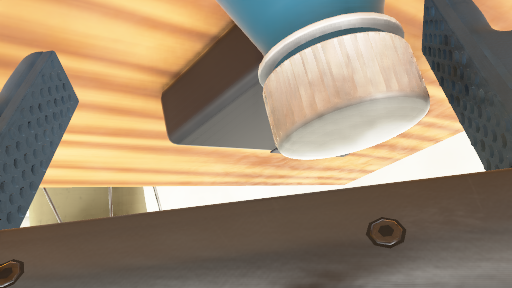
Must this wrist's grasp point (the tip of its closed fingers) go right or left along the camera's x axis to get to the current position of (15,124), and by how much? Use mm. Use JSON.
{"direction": "left", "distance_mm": 56}

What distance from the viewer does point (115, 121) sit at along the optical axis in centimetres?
47.7

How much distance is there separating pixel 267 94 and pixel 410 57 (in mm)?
34

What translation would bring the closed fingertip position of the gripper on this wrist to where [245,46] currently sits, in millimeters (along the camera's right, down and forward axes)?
(-2, -40, 196)

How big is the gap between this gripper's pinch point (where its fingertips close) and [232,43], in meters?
0.212

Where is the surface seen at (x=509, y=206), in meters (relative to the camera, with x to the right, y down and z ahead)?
(0.031, 0.008, 0.060)

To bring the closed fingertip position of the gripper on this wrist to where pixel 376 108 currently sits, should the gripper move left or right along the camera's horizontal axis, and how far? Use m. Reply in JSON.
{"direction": "right", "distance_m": 0.032}

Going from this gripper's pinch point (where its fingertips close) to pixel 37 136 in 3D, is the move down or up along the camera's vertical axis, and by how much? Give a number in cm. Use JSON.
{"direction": "down", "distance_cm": 2.7}

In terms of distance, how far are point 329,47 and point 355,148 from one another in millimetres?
37

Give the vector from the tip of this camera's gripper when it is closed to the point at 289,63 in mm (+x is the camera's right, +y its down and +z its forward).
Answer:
(13, 11, -40)

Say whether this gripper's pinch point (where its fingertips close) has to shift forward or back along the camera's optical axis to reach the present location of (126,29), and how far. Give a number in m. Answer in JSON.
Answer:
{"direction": "forward", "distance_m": 0.194}

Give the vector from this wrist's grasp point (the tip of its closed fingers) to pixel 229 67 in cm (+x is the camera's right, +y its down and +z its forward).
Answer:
(-1.4, -2.7, 20.8)

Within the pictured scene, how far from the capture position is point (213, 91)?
37.2 centimetres

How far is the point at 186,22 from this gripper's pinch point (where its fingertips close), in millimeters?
215

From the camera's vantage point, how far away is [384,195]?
6.5 cm

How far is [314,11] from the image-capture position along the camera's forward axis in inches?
4.38

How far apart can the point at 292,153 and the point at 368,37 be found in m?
0.034

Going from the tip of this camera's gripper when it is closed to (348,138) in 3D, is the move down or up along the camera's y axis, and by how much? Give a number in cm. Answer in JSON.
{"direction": "down", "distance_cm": 2.8}

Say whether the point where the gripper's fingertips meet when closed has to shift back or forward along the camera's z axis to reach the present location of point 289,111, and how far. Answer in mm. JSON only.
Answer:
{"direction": "back", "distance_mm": 41}

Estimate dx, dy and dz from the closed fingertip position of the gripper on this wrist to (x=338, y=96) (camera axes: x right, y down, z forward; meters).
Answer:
(0.023, 0.019, -0.048)
